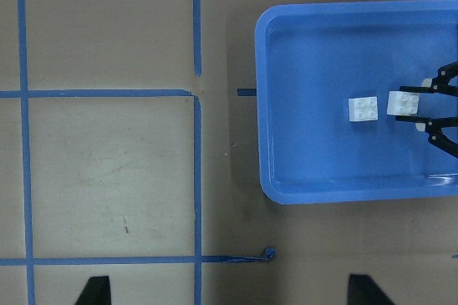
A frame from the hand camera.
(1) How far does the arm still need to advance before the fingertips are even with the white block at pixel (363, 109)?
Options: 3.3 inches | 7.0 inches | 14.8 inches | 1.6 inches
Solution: 14.8 inches
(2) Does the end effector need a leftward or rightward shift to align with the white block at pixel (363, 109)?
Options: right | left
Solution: right
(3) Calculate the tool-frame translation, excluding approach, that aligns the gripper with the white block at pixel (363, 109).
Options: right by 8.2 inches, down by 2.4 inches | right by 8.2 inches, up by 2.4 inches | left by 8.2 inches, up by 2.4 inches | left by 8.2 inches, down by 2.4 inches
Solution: right by 8.2 inches, up by 2.4 inches
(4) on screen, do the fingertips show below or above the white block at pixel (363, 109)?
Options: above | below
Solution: below
